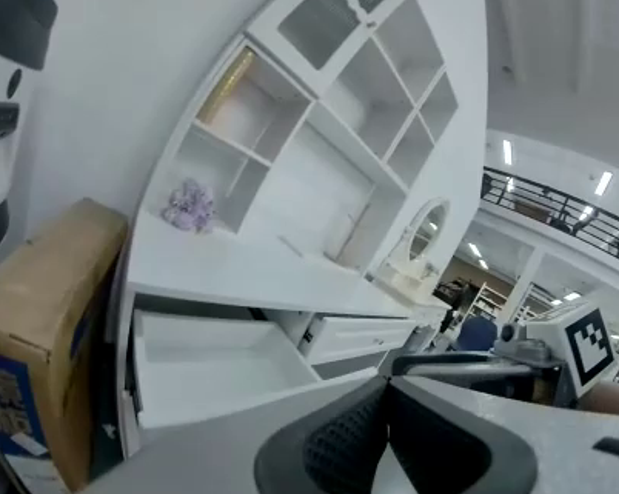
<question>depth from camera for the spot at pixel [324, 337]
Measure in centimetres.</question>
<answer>61.0 centimetres</answer>
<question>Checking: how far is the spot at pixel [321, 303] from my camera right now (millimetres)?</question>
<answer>577 millimetres</answer>
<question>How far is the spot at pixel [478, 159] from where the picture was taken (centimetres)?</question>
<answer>195.9 centimetres</answer>
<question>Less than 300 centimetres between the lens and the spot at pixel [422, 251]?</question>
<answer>yes</answer>
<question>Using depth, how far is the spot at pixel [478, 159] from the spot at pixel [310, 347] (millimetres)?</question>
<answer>2528 millimetres</answer>
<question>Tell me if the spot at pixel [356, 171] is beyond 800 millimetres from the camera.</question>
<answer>yes</answer>
